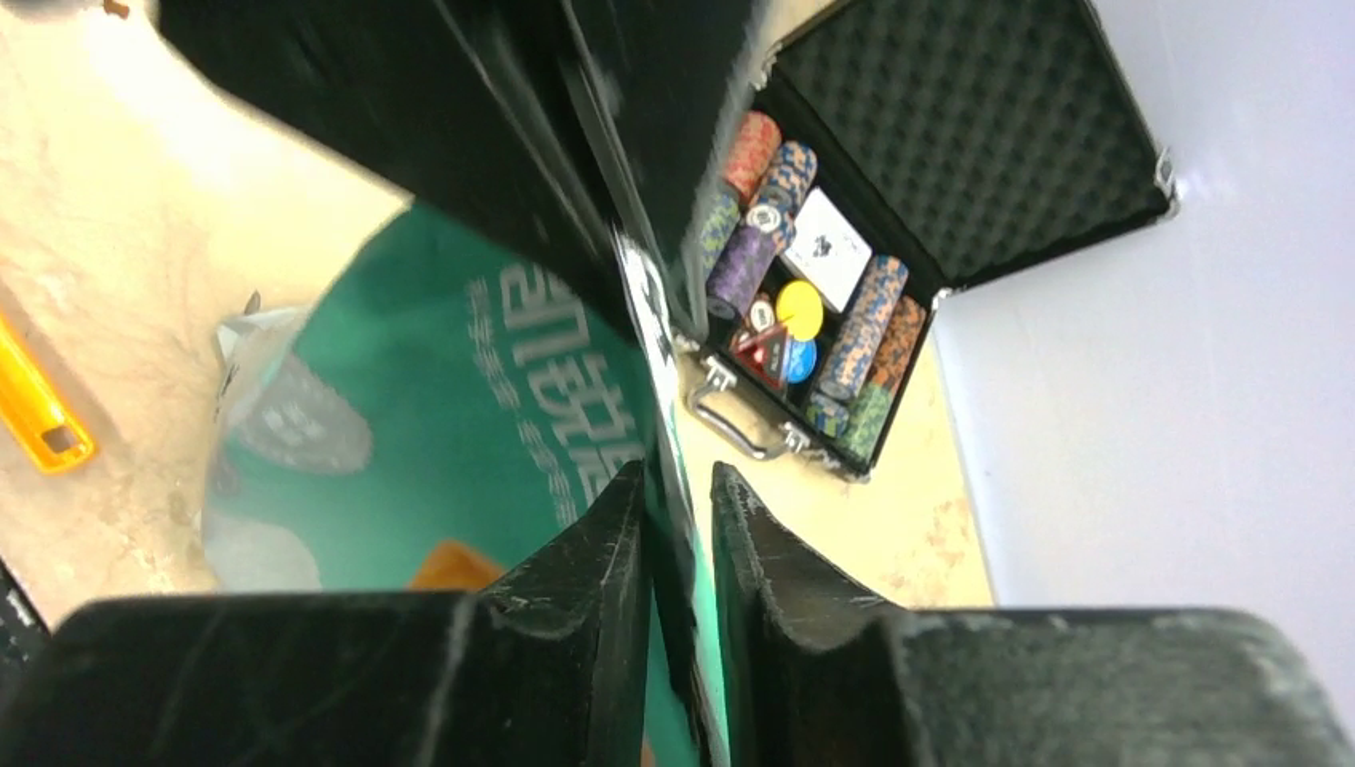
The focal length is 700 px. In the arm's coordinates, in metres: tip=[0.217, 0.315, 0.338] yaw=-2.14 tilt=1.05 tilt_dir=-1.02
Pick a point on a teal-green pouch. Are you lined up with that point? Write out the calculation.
Teal-green pouch: pixel (440, 408)
Spot straight below the gripper: (350, 476)
Offset right in the picture ≈ -0.036 m (measured parallel to the ground, though from here the point appears right of the landing spot)
Offset up in the picture ≈ 0.025 m
Picture right, in the arm's axes = (cos(yaw), sin(yaw)) = (cos(-2.14), sin(-2.14)) = (-0.539, -0.842)
Picture up, in the arm's axes = (-sin(yaw), cos(yaw)) = (0.842, -0.539)
Move = offset right * picture right + offset up * picture up = -0.036 * (-0.539, -0.842) + 0.025 * (0.842, -0.539) = (0.040, 0.017) m
New position = tip + move = (0.217, 0.315) + (0.040, 0.017) = (0.257, 0.332) m
Length of the move = sqrt(0.040^2 + 0.017^2) = 0.043 m
Lined up (within 0.02 m)? 0.043 >= 0.02, so no
